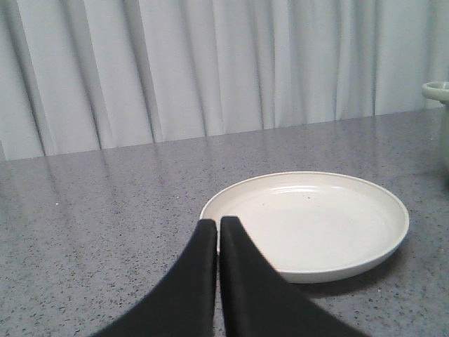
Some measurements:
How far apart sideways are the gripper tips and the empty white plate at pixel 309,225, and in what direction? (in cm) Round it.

Seen from the wrist camera, the empty white plate at pixel 309,225 is offset from the fingertips by 10cm right.

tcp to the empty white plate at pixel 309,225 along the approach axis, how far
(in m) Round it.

Looking down the gripper's axis, the fingertips are behind the empty white plate at pixel 309,225 by 0.20m.

